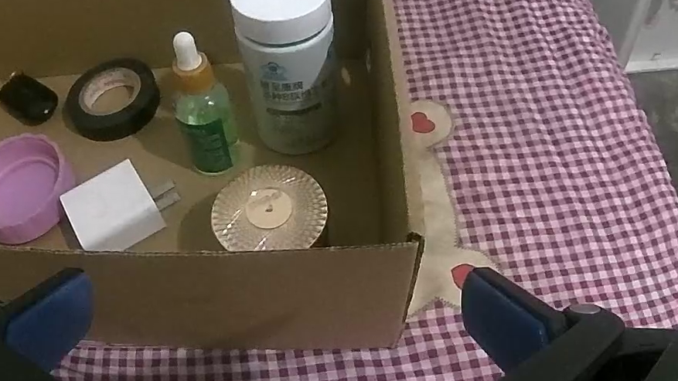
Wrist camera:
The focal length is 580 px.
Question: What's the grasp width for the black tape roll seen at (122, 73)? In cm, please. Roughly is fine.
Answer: 7

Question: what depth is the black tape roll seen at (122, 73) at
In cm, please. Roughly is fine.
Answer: 39

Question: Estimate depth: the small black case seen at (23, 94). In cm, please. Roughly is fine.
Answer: 39

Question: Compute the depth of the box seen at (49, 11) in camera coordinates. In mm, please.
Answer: 372

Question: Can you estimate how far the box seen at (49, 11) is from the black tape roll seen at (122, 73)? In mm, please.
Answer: 68

